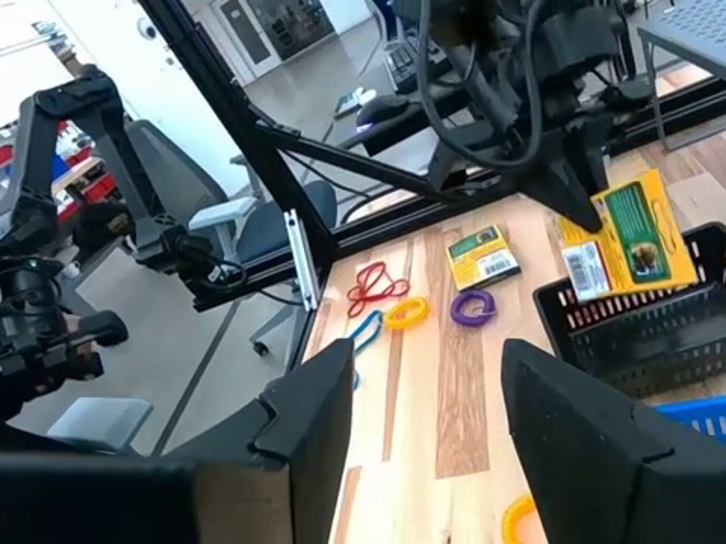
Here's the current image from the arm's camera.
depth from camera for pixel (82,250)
3579 mm from the camera.
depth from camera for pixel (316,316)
681 mm from the camera.
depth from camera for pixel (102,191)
3697 mm from the camera.
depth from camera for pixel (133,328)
3328 mm from the camera.
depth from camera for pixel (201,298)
869 mm from the camera.
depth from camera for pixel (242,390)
2138 mm from the camera.
